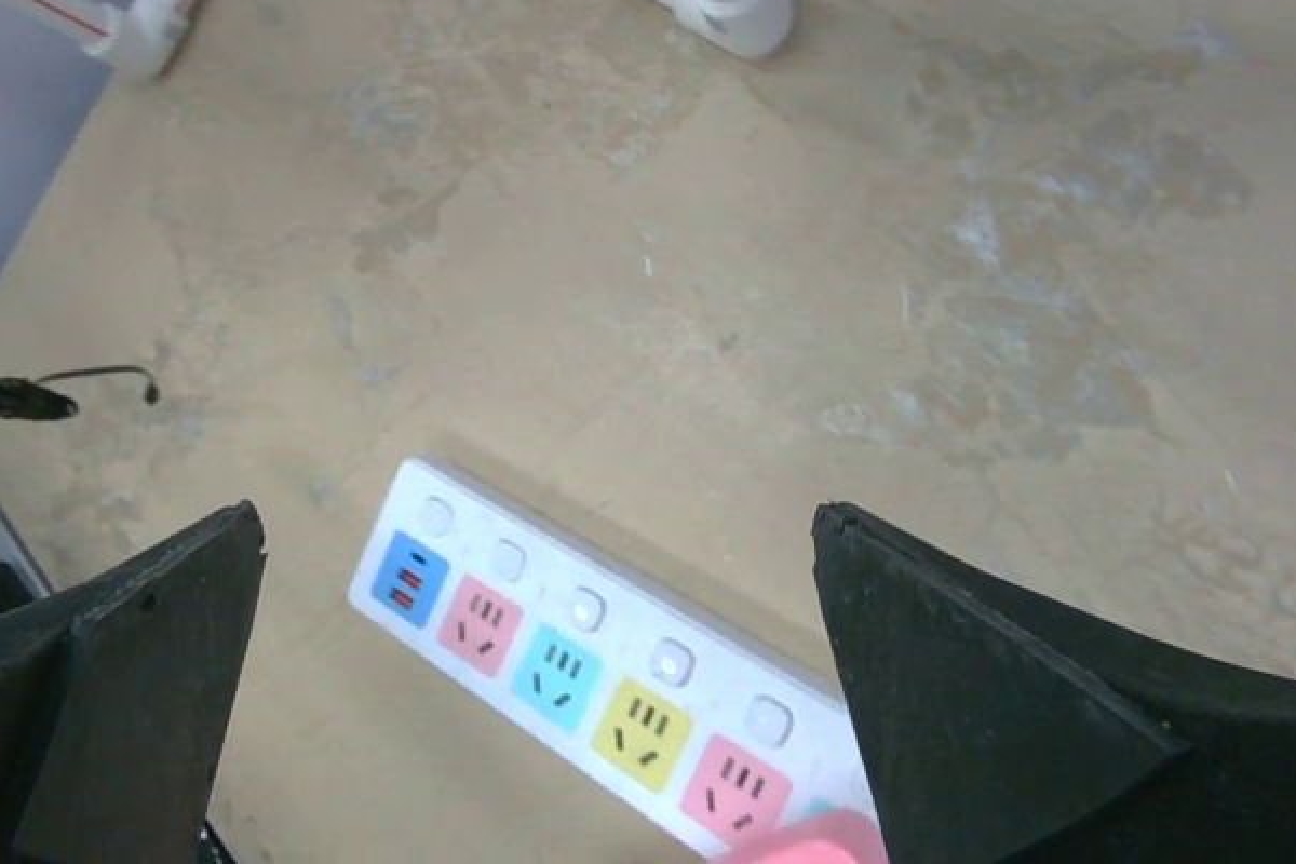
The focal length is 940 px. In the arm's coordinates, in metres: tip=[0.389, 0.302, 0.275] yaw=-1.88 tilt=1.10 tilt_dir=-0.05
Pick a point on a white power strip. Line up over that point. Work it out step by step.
White power strip: pixel (677, 711)
Going straight down, the gripper lands at: (837, 553)
Gap right in the image ~ -0.060 m
Gap up in the image ~ -0.060 m
Image right, in the arm's axes = (cos(yaw), sin(yaw)) = (cos(-1.88), sin(-1.88)) = (-0.304, -0.953)
Image up, in the arm's axes = (-sin(yaw), cos(yaw)) = (0.953, -0.304)
Move = gap right * image right + gap up * image up = -0.060 * (-0.304, -0.953) + (-0.060) * (0.953, -0.304) = (-0.039, 0.075) m
Goal = tip + move = (0.389, 0.302) + (-0.039, 0.075) = (0.350, 0.377) m
Distance to move = sqrt((-0.039)**2 + 0.075**2) = 0.085 m
Lined up before moving (within 0.02 m)? 0.085 >= 0.02, so no
